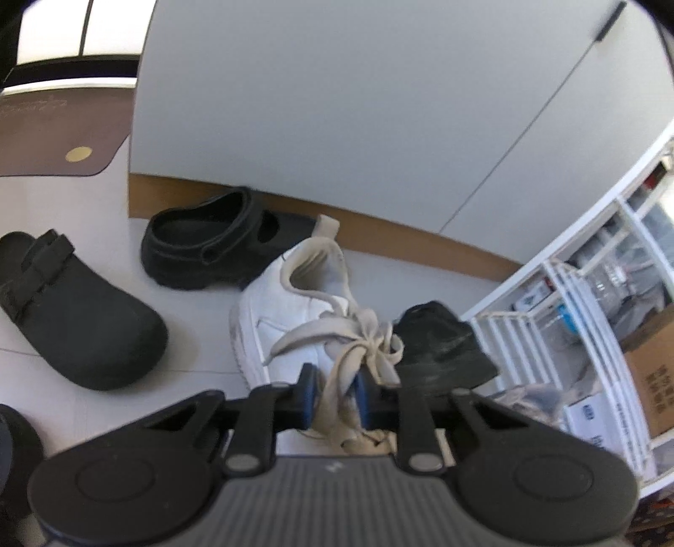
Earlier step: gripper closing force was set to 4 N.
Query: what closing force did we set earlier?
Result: The closing force was set to 4 N.
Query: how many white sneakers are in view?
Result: There's one white sneaker.
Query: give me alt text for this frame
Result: A gripper reaches toward footwear on a pale tiled floor, beside a cabinet and a white rack.
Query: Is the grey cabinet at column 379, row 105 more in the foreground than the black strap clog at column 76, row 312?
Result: nope
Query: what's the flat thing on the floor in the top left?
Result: a brown mat
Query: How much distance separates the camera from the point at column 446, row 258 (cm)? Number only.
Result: 62.0
